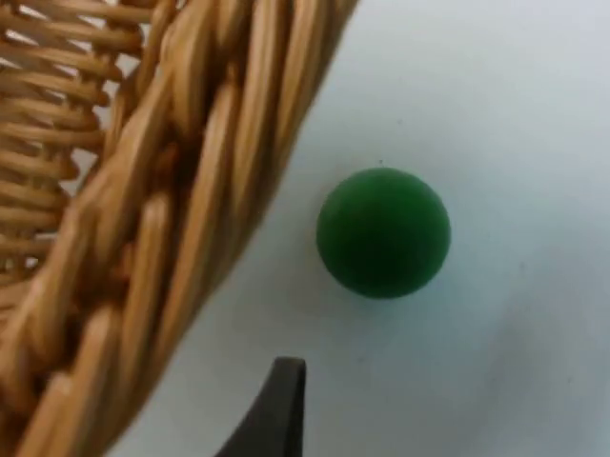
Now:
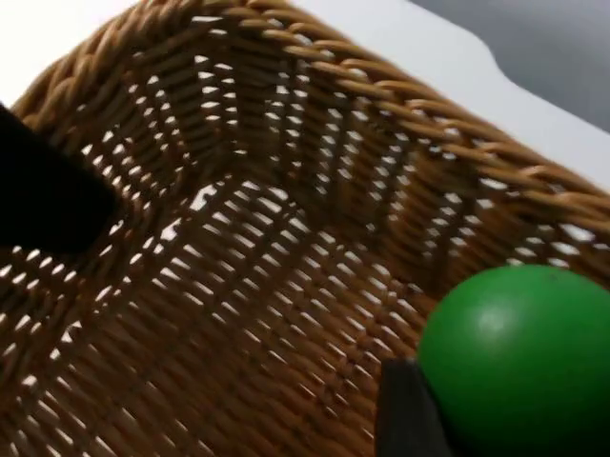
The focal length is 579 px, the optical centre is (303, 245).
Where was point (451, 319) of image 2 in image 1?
moved
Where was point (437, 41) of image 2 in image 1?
out of view
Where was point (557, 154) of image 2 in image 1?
out of view
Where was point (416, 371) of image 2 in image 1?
on the gripper
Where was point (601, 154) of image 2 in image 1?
out of view
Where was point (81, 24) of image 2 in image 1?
out of view
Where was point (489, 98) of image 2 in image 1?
out of view
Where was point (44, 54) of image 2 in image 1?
out of view
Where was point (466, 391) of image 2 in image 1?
moved
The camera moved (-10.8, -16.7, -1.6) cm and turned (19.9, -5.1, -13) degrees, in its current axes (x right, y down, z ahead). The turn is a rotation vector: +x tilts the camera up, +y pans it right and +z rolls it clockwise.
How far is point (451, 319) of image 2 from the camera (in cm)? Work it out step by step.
In image 1: it moved, so can't triangulate
Depth by eye: about 12.1 cm
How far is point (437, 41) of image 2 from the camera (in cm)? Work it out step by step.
In image 1: out of view, so can't triangulate
Depth by eye: about 46.5 cm
